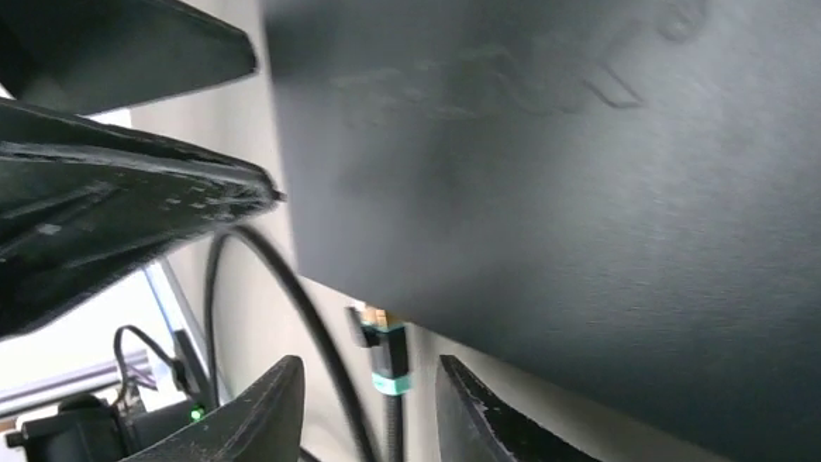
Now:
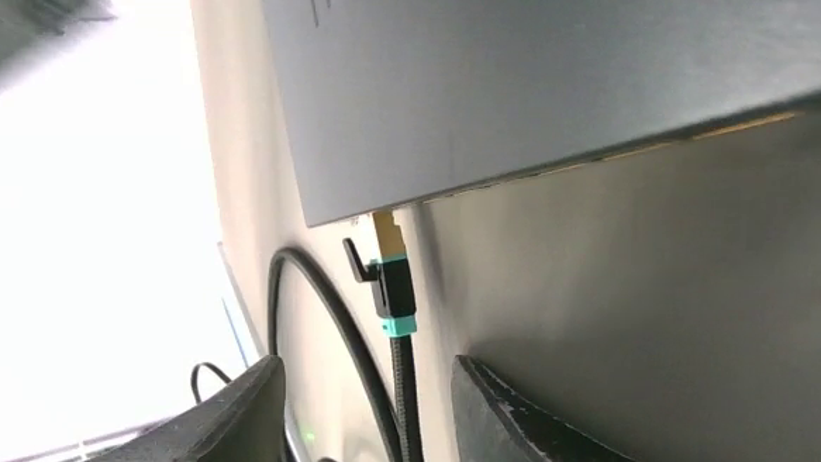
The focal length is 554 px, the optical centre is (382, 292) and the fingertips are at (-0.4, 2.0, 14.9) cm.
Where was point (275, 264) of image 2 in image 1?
[219, 237]
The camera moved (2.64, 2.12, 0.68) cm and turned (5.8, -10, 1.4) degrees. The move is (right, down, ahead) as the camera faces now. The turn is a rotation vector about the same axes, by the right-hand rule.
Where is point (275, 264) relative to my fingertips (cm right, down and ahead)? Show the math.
Match in image 1: (219, 237)
Lens distortion: small
With the camera's turn undone = (219, 237) rotated by (-5.8, 10, -1.4) degrees = (320, 297)
Disparity in x = 320 - 275 = 45 px
Pixels from centre = 320 - 382 = -62 px
Depth = (focal length · move right - pixels from centre · move ahead) / disparity = (554 · 2.64 - (-62) · 0.68) / 45 = (1462.56 - (-42.16)) / 45 = 1504.72 / 45 = 33.4 cm
Right of the camera = (x - centre x) · depth / focal length = (275 - 382) · 33.4 / 554 = -6.5 cm
Down from the camera = (y - centre y) · depth / focal length = (264 - 292) · 33.4 / 554 = -1.7 cm
From the fingertips = (right, down, depth) - fingertips = (-6.5, -1.7, 33.4) - (-0.4, 2.0, 14.9) = (-6.1, -3.7, 18.5) cm
Between the fingers? no
